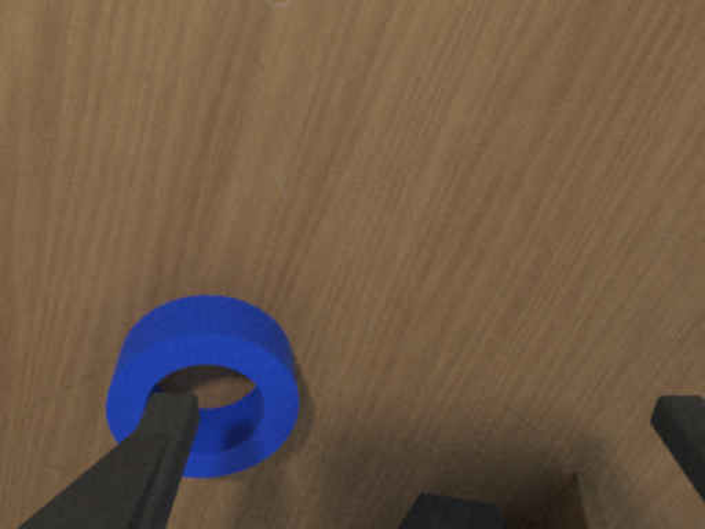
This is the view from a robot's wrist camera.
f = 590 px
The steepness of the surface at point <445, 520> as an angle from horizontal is 90°.
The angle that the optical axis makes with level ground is 60°.
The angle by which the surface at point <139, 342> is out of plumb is 0°.
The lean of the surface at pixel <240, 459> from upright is 90°.
